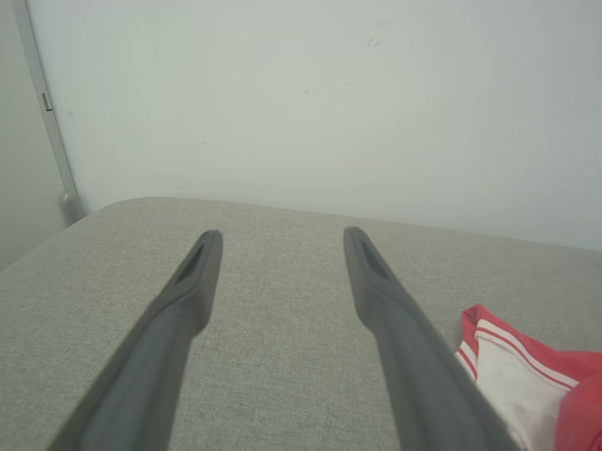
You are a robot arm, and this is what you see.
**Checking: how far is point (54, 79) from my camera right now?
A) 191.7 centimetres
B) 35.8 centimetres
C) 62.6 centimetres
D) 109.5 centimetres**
C

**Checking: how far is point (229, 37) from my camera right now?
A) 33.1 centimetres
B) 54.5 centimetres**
B

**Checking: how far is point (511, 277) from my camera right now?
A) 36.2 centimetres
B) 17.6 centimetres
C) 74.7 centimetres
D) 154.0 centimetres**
A

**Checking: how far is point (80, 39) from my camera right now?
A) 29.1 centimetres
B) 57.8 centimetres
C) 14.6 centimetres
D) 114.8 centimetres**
B

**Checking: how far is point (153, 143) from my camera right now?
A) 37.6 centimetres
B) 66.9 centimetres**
B

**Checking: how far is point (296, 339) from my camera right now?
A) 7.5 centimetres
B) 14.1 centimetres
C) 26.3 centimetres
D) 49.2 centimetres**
C

